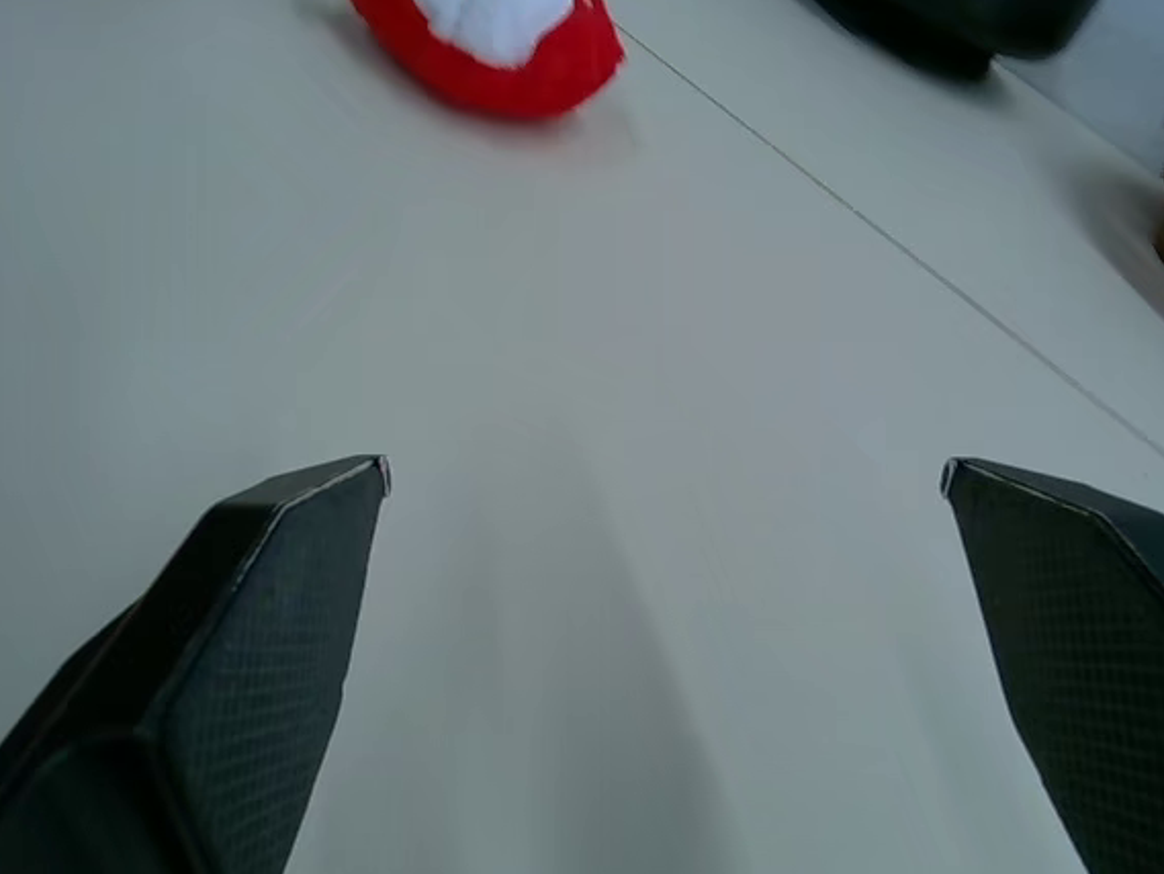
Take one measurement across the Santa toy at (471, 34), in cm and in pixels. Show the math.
Physical size ≈ 6.9 cm
Edges: (375, 34), (616, 34)
Apparent size = 616 - 375 = 241 px
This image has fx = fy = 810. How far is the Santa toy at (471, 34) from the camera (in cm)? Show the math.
Depth = focal length × physical size / apparent size = 810 × 6.9 / 241 = 23.2 cm
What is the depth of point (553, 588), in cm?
14.4
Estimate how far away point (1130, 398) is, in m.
0.299
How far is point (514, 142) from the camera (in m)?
0.248
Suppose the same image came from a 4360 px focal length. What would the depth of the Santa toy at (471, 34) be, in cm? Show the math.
Depth = focal length × physical size / apparent size = 4360 × 6.9 / 241 = 124.8 cm
